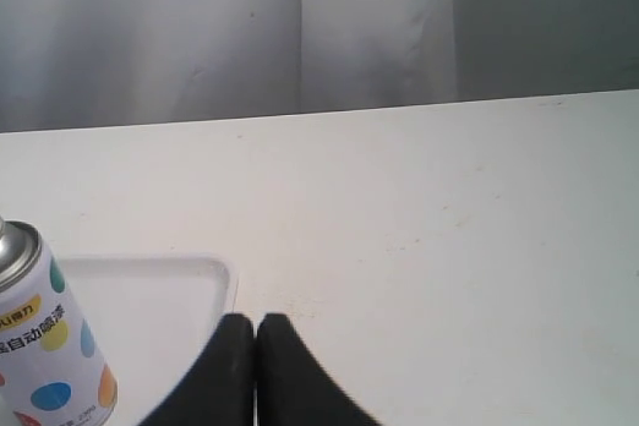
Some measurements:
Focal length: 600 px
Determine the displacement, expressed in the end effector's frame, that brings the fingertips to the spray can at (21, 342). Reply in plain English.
Using the gripper's own axes, the move from the fingertips to the spray can at (21, 342) is 4.6 in left, 3.6 in down and 6.8 in forward.

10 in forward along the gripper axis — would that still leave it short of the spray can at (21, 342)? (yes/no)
no

